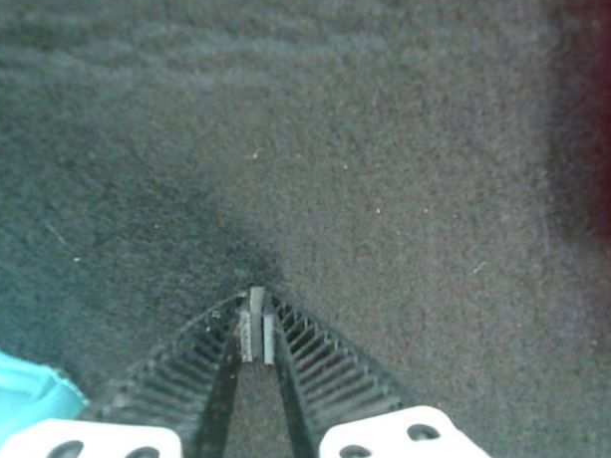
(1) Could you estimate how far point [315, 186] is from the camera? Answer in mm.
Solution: Roughly 155 mm from the viewpoint.
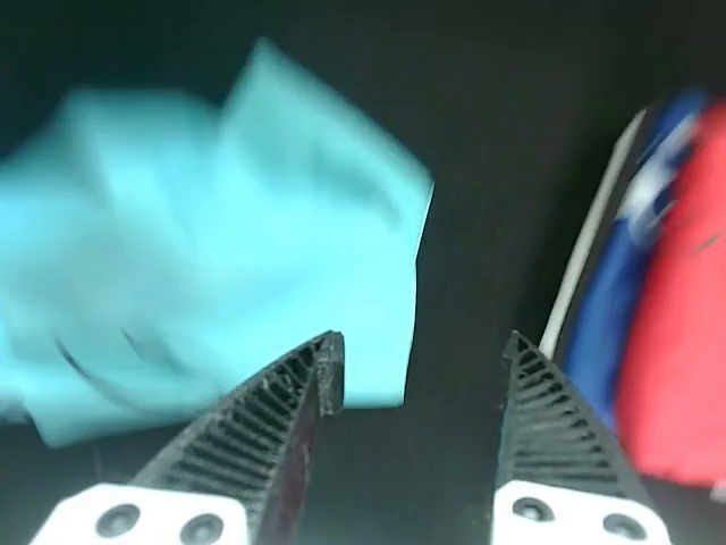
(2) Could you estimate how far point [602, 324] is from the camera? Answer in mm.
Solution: Roughly 231 mm from the viewpoint.
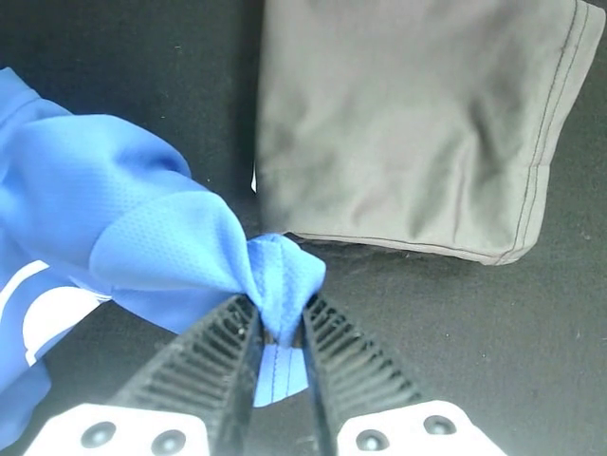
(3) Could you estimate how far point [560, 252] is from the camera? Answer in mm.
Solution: Roughly 303 mm from the viewpoint.
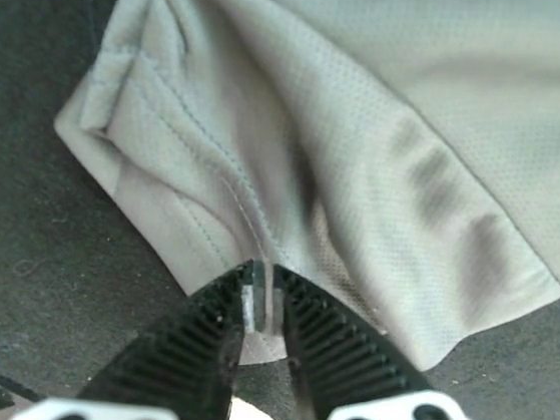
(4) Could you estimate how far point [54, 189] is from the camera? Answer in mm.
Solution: Roughly 139 mm from the viewpoint.
